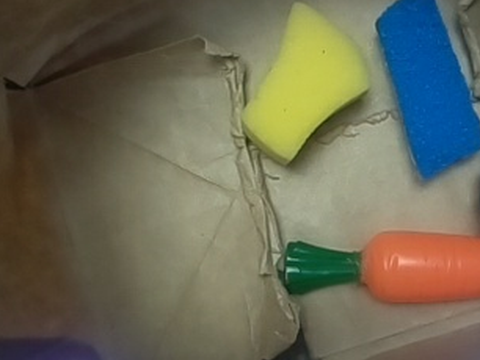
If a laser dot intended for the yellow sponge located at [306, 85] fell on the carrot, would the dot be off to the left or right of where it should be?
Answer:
Right
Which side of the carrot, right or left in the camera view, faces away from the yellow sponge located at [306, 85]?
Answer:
Right
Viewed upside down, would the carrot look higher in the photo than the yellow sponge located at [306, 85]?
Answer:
Yes
